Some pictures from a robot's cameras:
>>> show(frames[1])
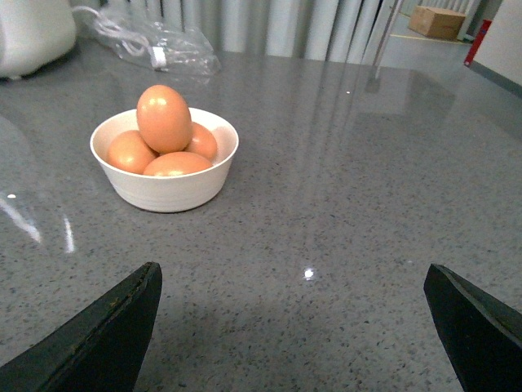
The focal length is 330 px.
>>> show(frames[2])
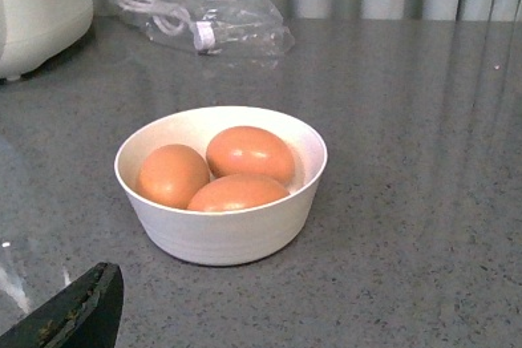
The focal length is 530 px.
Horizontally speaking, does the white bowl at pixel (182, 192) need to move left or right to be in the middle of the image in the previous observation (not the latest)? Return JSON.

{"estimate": "right"}

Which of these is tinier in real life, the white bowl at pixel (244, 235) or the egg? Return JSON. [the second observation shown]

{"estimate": "egg"}

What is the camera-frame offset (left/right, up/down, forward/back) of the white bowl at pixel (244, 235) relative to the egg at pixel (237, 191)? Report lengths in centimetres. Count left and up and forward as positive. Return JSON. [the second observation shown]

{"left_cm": -0.4, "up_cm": -2.2, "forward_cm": -0.6}

